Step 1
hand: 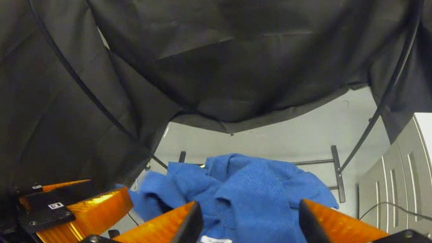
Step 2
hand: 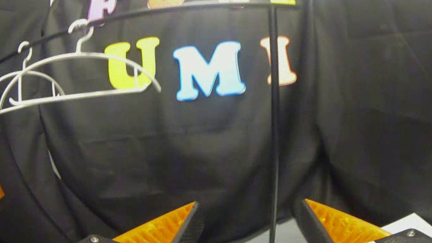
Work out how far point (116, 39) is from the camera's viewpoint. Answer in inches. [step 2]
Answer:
37.0 in.
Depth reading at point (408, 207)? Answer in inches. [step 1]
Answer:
10.5 in.
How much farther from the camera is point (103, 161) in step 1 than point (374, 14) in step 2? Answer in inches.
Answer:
31.9 in.
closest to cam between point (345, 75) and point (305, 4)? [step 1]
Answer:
Point (305, 4).
